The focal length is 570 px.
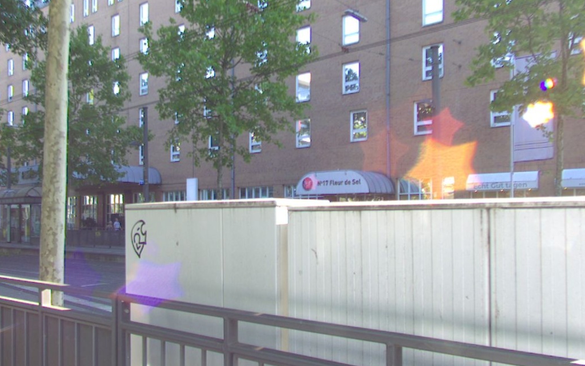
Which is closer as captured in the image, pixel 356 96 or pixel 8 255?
pixel 8 255

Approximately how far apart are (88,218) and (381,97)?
97.2ft

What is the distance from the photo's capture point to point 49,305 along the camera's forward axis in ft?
29.9

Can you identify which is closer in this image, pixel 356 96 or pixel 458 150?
pixel 458 150

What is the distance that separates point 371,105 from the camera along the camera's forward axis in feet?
107

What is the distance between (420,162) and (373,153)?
2713 mm

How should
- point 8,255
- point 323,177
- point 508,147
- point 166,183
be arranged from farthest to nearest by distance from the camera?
point 166,183
point 323,177
point 508,147
point 8,255

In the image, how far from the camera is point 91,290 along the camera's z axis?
12718 millimetres

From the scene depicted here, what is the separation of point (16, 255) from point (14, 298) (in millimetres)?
18457

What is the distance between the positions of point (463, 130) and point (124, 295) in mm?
21858

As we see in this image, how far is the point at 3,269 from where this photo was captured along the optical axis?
728 inches

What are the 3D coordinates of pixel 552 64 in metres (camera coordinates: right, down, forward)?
(5.82, -2.57, 13.79)

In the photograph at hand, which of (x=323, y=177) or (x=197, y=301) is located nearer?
(x=197, y=301)

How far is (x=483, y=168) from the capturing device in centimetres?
2880

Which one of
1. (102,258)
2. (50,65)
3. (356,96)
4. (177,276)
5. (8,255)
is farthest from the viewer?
(356,96)

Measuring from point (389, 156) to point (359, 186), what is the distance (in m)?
3.28

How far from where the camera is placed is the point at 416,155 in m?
30.9

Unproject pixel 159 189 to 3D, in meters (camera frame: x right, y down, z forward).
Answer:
(-10.36, 0.45, 43.32)

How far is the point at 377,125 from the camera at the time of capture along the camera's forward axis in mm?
32334

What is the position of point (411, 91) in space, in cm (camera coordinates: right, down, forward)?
(616, -464, 3130)

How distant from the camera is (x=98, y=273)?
1766 cm

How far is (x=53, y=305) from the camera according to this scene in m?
9.13

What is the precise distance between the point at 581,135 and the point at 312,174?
12.5 metres
